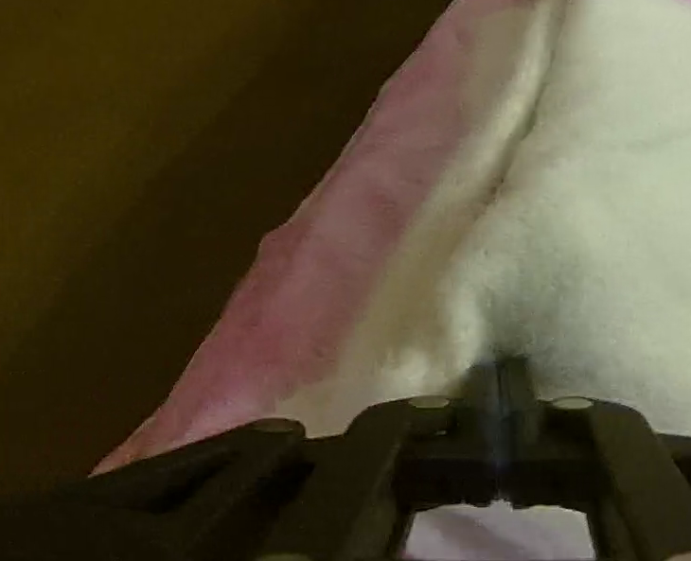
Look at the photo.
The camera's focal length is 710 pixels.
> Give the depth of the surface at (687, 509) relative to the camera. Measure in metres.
0.069 metres.
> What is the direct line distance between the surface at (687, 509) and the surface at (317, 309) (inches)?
5.6 inches.
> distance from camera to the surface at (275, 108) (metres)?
0.931 metres.
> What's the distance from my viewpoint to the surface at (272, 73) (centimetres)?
94.8 centimetres.
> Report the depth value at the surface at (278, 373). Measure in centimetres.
19.4 centimetres.
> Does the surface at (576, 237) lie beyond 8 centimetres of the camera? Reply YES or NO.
YES.
